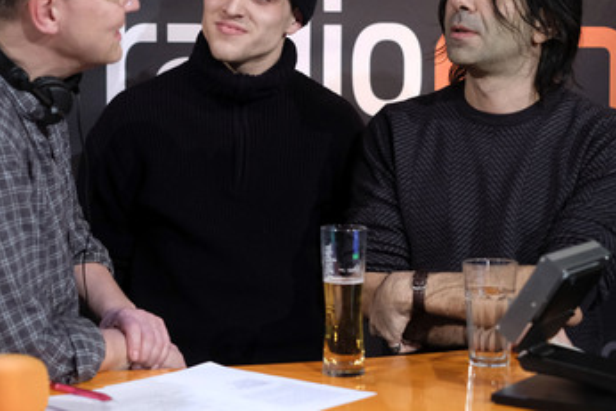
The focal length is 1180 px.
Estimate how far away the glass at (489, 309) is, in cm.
165.0
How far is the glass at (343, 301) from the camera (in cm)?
160.0
